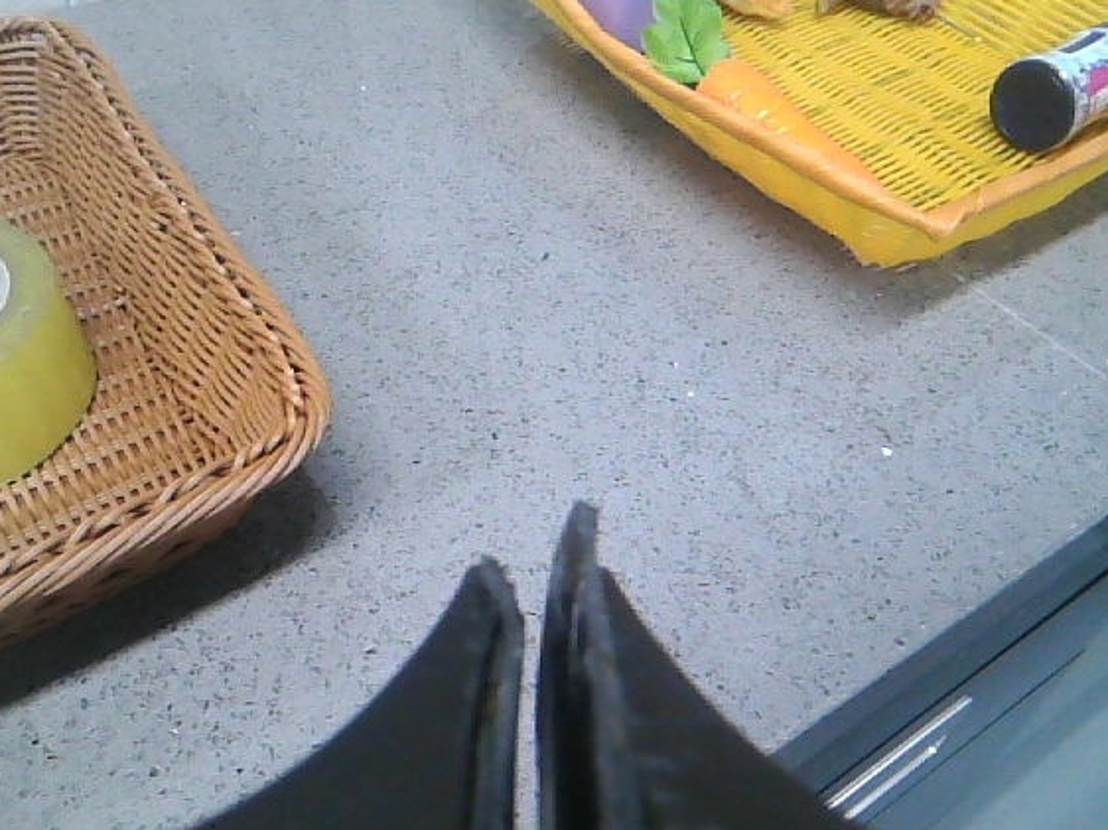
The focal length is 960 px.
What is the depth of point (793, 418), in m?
0.393
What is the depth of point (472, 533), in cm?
35.5
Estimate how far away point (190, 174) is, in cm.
51.1
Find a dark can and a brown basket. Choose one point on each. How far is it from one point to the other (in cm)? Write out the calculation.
Dark can: at (1077, 85), depth ≈ 47.4 cm
Brown basket: at (213, 379), depth ≈ 36.1 cm
Offset across the image ≈ 40.9 cm
Depth offset = 47.4 - 36.1 = 11.3 cm
Straight-line distance = sqrt(offset across the image^2 + depth offset^2) = sqrt(40.9^2 + 11.3^2) = 42.4 cm
